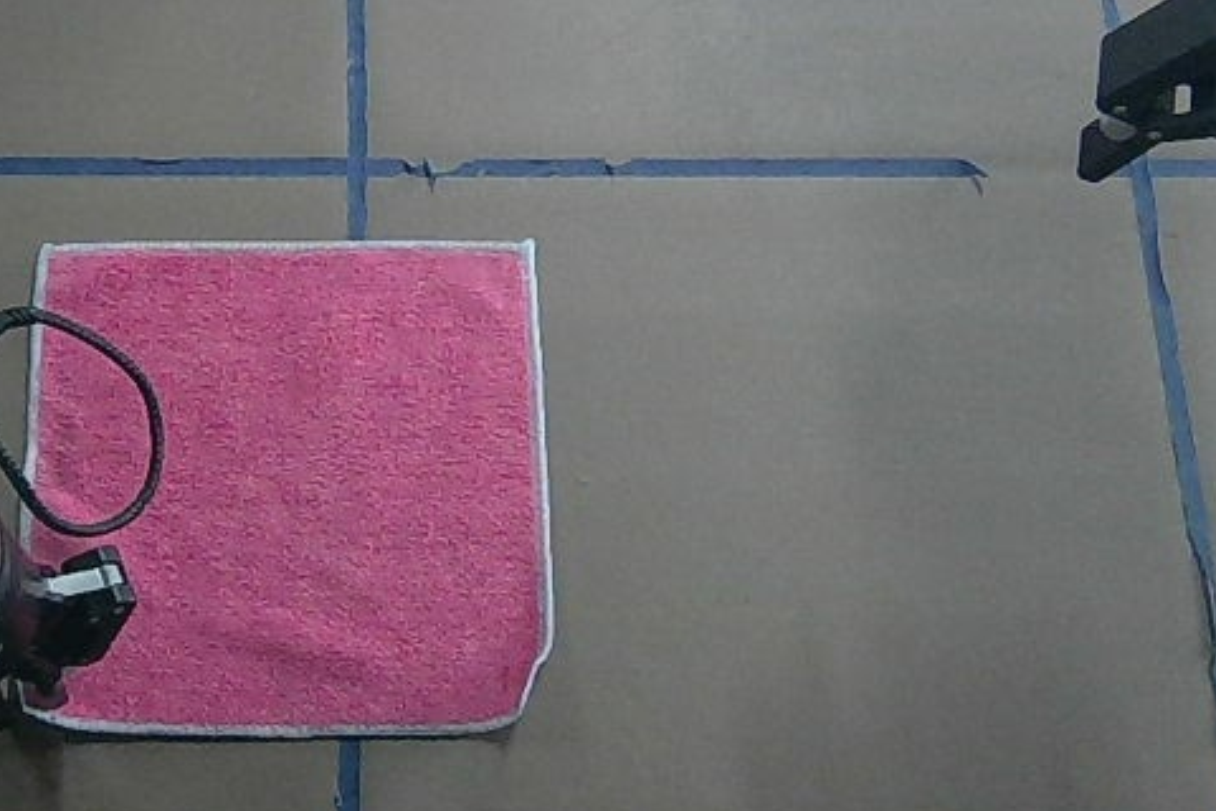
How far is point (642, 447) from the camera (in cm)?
84.8
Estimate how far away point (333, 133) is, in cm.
90.3
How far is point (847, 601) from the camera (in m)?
0.821
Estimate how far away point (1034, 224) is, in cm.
89.2
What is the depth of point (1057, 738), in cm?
79.5
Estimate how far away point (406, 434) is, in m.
0.845
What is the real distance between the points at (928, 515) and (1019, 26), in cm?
27.9
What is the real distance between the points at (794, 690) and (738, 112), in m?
0.295
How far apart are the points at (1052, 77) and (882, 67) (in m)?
0.089
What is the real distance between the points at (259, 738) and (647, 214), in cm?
32.2
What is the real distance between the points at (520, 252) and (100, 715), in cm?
30.2
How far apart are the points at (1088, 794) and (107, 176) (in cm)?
54.9
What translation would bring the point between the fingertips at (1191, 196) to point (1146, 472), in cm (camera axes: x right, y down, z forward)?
6.1, 11.2, 18.5
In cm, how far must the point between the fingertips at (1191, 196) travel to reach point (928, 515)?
22.5
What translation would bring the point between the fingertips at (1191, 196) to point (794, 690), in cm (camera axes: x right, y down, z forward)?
-11.4, 21.0, 14.8
